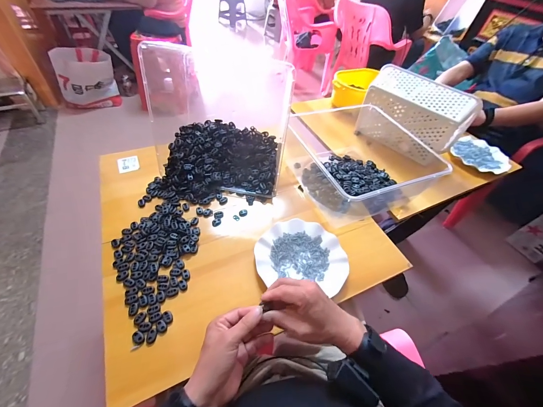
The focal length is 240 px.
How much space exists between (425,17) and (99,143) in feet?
8.27

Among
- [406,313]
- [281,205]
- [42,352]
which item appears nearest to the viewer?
[281,205]

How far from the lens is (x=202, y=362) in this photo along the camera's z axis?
0.32 metres

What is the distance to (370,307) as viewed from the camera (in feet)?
3.18

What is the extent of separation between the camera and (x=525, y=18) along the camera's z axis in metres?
1.07

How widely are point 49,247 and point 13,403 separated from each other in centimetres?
53.7

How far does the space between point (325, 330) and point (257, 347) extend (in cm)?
11.3

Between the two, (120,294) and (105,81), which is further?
(105,81)

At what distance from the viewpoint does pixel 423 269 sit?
44.78 inches

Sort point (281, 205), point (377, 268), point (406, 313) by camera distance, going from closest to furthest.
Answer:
1. point (377, 268)
2. point (281, 205)
3. point (406, 313)

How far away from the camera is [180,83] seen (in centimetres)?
59.3

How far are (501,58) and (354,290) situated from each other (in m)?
1.29

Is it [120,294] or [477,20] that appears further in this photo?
[477,20]

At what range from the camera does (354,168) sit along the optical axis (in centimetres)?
68.6

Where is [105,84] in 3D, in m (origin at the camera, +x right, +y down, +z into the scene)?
(-1.197, -0.856, 1.753)

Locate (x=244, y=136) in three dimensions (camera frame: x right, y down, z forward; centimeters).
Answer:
(-7.3, -18.2, 66.1)

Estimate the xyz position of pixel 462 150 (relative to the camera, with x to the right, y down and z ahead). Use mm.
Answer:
(642, -177, 816)

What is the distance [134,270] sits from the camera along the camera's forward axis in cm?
46.8

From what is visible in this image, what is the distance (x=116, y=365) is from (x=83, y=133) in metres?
1.71

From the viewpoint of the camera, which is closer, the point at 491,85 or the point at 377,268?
the point at 377,268

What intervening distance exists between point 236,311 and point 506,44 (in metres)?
1.59

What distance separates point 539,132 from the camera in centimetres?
101.9

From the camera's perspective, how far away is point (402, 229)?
1066 millimetres
